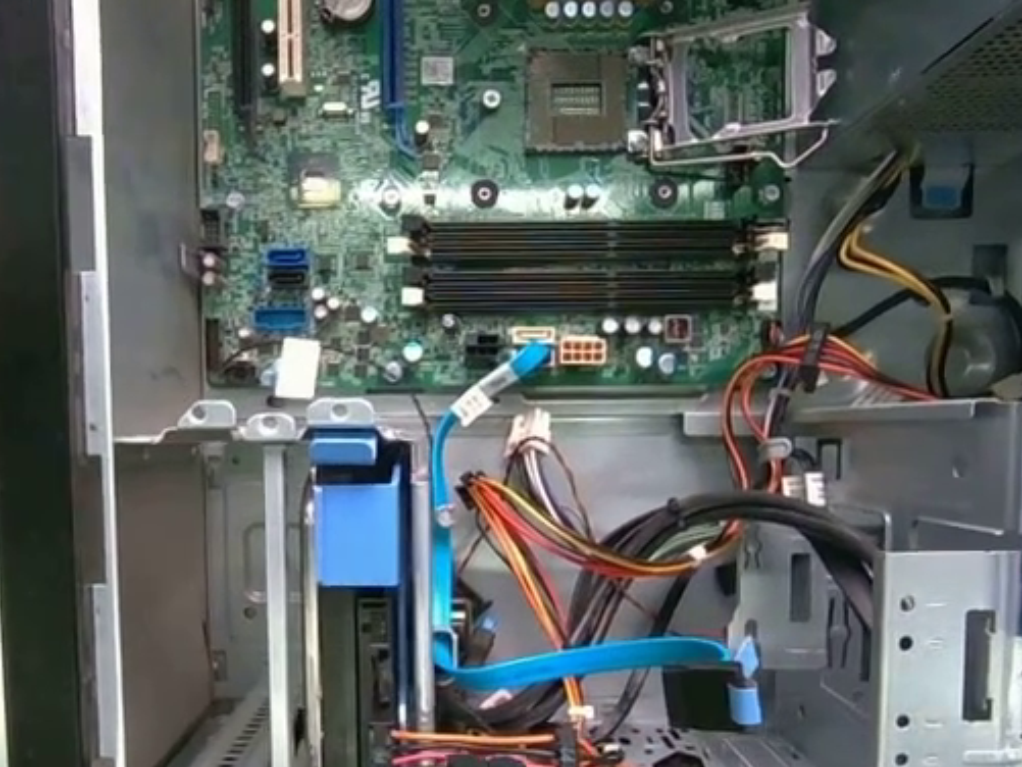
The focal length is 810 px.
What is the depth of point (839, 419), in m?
0.281
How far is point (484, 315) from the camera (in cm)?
34.1
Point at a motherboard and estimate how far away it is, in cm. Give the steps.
Pixel: (435, 192)
Edges: (200, 189), (784, 189)
Span in pixels = 784 - 200 = 584 px
Actual span ≈ 24.5 cm
Distance = focal length × actual span / span in pixels = 810 × 24.5 / 584 = 34.0 cm
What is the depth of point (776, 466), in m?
0.321
